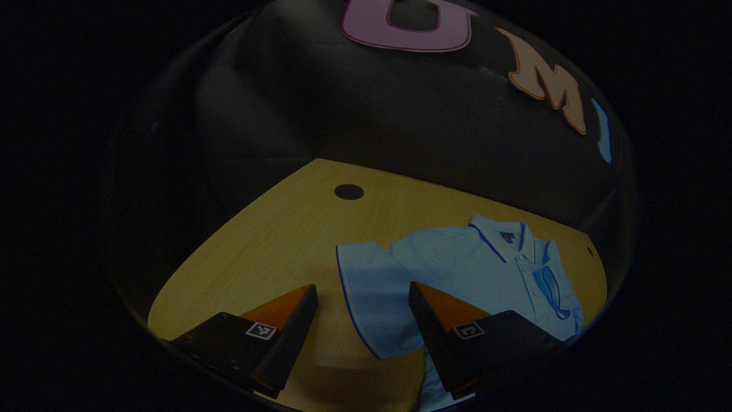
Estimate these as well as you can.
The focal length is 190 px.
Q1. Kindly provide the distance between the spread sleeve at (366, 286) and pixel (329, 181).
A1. 26.5 cm.

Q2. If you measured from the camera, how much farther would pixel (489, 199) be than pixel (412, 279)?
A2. 21.4 cm.

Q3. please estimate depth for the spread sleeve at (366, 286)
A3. 16.7 cm.

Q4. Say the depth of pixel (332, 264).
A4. 19.3 cm.

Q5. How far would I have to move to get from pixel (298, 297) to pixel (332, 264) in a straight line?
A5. 8.1 cm.

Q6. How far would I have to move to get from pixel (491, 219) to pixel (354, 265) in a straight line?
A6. 31.0 cm.

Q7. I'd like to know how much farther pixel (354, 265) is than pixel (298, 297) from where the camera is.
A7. 7.6 cm.

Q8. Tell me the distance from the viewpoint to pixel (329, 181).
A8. 36.9 cm.

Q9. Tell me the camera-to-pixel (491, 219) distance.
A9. 32.0 cm.

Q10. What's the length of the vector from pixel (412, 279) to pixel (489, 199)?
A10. 36.5 cm.

